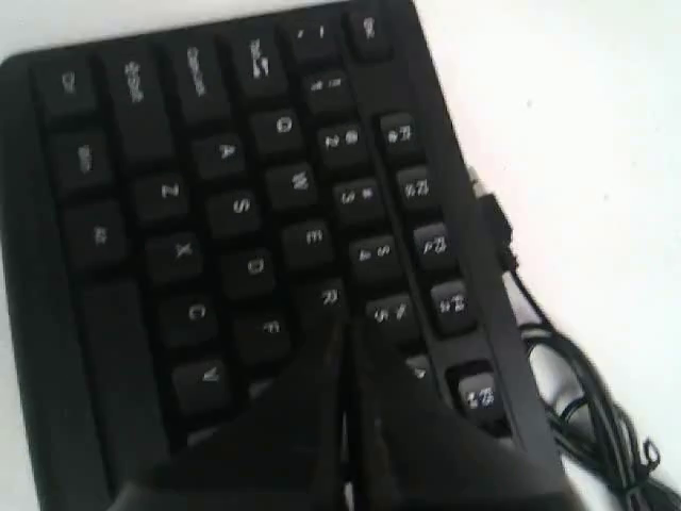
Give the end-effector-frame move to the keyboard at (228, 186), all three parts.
1.4 inches to the left; 1.3 inches up; 2.1 inches forward

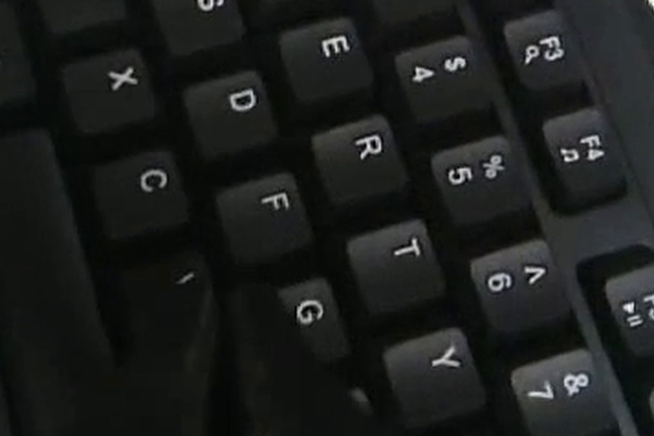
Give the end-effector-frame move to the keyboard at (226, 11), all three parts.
0.1 inches to the right; 1.6 inches up; 2.3 inches forward

